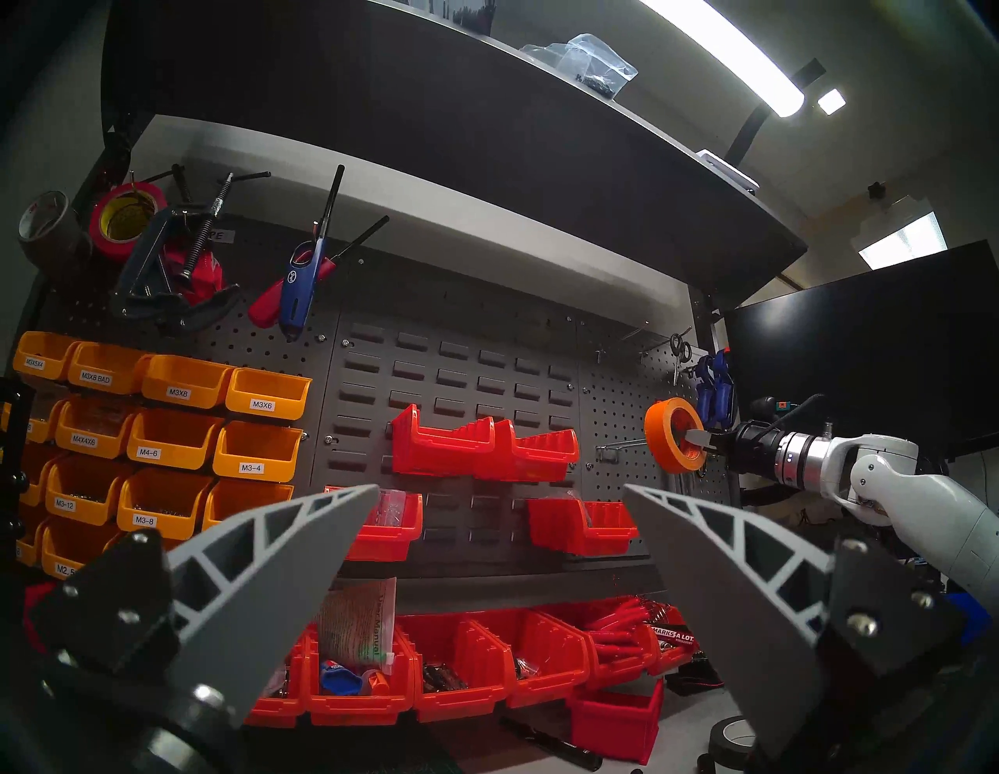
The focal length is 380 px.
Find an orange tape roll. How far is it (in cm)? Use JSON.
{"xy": [671, 418], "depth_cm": 59.4}
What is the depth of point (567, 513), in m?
0.527
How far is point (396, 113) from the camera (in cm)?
57.1
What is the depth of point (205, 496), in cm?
40.1
